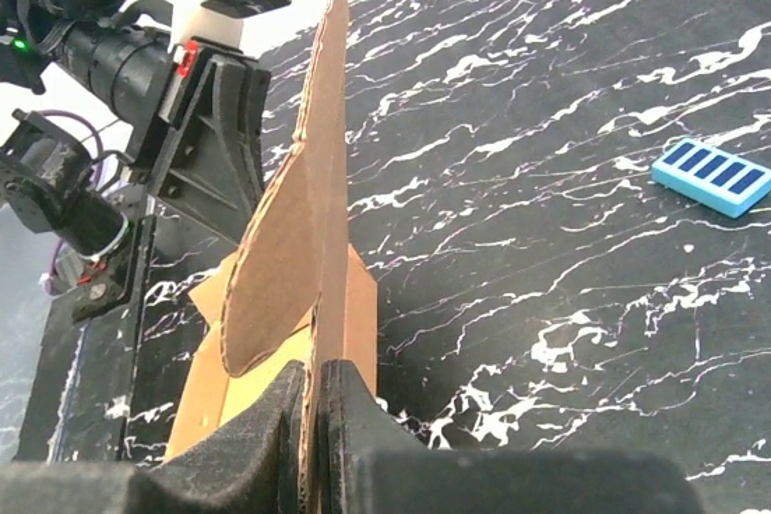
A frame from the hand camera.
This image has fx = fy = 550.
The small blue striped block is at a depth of 32.0 cm.
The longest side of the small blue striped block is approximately 6.0 cm.
